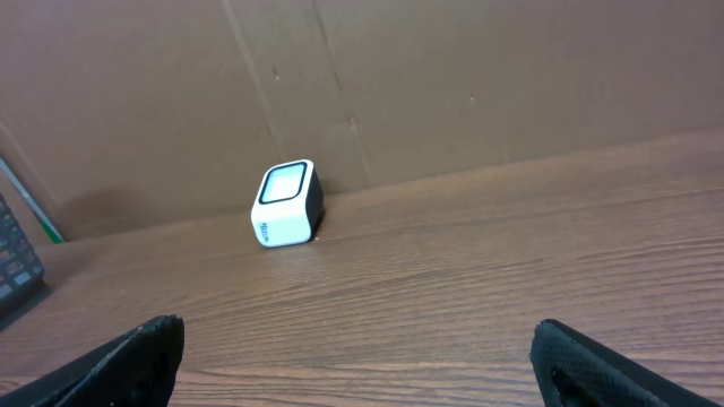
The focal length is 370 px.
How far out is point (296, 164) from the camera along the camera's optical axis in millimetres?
590

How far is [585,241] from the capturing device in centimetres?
37.7

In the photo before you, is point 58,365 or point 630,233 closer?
point 630,233

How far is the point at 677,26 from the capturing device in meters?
0.464

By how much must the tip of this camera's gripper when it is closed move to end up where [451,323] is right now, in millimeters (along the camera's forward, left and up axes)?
(235, -84, -75)

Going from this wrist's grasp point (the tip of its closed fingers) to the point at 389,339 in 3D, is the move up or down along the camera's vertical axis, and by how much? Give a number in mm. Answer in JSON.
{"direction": "down", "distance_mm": 91}

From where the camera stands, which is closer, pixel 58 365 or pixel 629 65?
pixel 58 365

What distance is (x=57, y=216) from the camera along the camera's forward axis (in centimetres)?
87.6

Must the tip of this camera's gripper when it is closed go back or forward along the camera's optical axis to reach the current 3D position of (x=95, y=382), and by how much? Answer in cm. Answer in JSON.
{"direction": "back", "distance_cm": 2.9}

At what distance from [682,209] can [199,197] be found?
30.10 inches

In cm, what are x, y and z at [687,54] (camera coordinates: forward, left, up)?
(47.5, -42.9, 19.2)

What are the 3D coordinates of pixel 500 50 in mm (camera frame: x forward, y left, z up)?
(516, -201, 215)

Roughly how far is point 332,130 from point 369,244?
0.232m

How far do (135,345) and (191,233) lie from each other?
689 millimetres

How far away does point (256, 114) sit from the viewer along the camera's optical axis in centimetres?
64.2

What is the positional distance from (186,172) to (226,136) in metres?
0.134

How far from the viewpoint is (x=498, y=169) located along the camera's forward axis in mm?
585

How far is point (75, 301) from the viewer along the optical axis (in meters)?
0.587

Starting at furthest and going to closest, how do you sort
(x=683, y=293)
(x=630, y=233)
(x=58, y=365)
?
(x=58, y=365) → (x=630, y=233) → (x=683, y=293)

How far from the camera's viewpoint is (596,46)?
1.610ft

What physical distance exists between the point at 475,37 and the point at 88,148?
0.780 m

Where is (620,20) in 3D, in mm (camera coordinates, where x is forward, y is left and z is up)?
(472, -341, 236)

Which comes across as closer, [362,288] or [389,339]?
[389,339]

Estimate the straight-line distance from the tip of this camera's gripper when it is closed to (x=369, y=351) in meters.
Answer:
0.254

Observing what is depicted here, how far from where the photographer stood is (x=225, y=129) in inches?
26.30

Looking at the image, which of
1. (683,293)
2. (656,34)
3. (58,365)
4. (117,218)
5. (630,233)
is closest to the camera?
(683,293)

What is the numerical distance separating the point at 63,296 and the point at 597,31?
91.1cm
